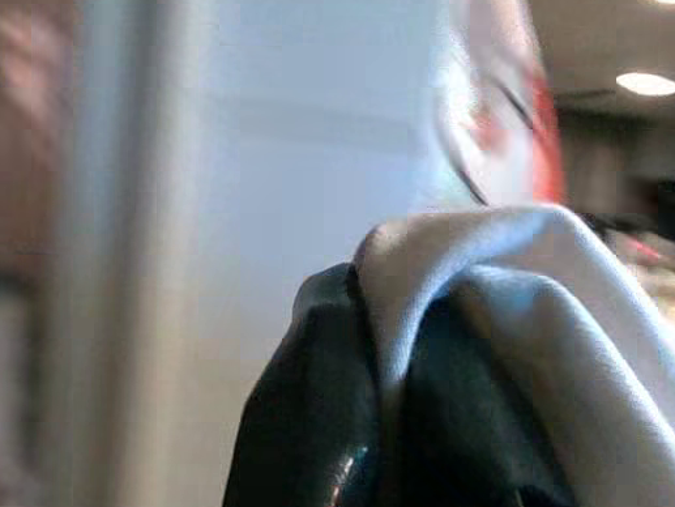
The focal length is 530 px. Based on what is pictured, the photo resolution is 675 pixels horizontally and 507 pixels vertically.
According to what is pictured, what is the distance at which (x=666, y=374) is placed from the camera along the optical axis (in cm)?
7.4

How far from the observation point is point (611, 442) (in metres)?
0.06

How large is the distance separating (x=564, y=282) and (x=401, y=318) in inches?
1.16

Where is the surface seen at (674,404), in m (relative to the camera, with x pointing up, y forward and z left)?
(-0.020, 0.073, -0.046)

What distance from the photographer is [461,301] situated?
0.240ft

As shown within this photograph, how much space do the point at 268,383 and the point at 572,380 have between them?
1.45 inches

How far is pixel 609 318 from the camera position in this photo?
3.06 inches

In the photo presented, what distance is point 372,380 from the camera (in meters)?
0.06

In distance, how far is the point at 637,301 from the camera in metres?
0.08

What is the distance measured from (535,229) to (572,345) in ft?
0.07

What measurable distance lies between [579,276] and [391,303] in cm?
3.1

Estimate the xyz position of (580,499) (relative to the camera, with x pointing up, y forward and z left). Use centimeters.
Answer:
(-2.9, 6.3, -2.8)

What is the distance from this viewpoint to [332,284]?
81 millimetres

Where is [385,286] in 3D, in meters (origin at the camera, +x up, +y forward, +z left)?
(-0.005, 0.073, -0.007)

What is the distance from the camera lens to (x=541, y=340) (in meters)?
0.07

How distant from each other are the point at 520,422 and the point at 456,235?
0.03 meters

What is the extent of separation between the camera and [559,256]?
8.1cm

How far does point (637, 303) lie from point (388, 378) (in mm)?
41
